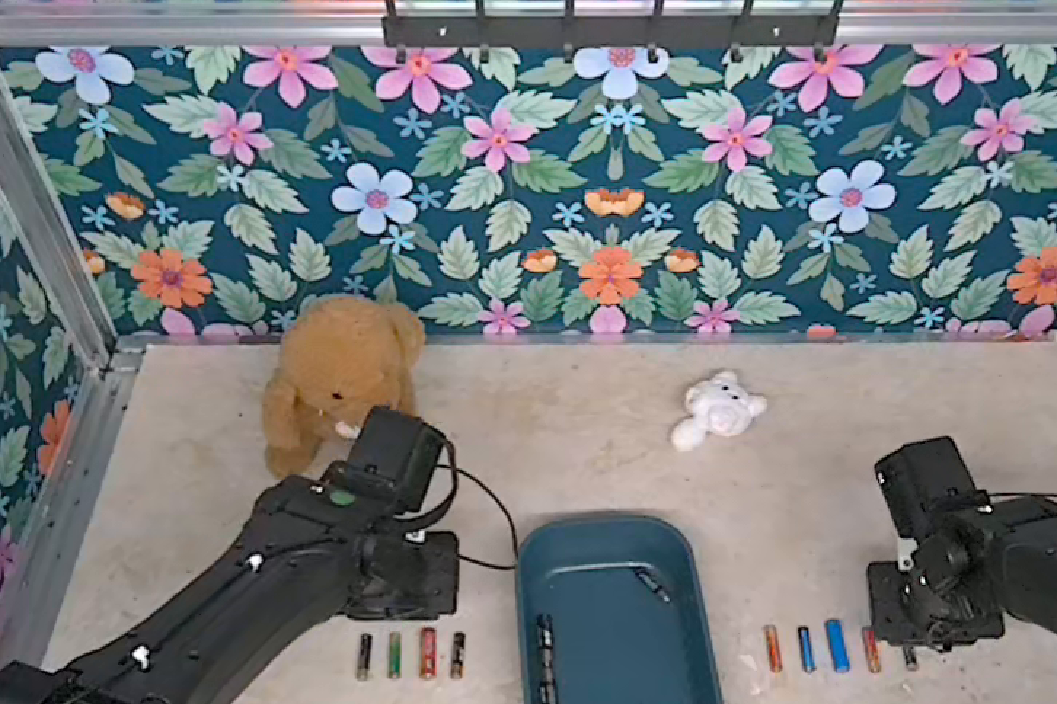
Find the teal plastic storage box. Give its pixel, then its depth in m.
(620, 652), 0.975 m
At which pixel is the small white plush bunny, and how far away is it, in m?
(717, 405), 1.119 m
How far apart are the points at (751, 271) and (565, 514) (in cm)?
35.9
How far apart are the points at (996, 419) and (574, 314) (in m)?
0.483
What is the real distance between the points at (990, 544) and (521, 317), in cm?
68.2
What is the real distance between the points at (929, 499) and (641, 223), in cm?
50.2
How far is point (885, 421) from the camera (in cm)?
116.0
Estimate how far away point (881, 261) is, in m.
1.192
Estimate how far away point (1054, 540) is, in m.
0.659
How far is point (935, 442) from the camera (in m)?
0.789
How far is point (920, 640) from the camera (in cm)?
86.4
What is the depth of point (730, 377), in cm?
115.6
